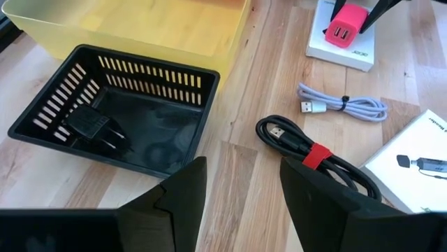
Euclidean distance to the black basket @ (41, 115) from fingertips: 20.5 cm
